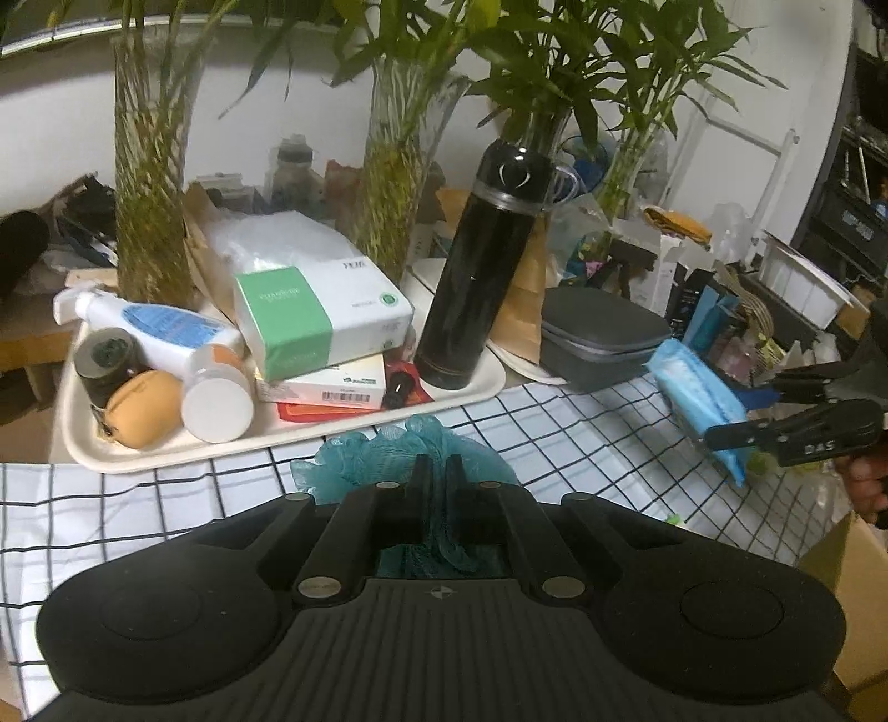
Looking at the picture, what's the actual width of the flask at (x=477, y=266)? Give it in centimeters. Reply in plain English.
6.0 cm wide.
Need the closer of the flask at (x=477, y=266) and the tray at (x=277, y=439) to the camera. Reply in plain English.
Pretty sure it's the tray.
